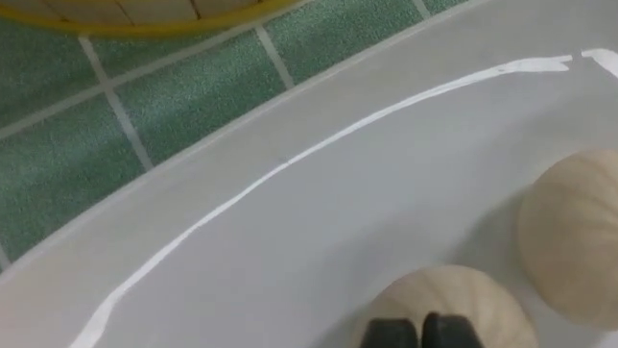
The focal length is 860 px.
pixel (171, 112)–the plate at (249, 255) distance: 4.7 centimeters
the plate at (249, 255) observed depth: 25.2 centimeters
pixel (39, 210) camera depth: 25.3 centimeters
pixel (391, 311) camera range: 23.7 centimeters
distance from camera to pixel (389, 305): 23.9 centimeters
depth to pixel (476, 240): 25.7 centimeters
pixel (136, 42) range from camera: 25.6 centimeters
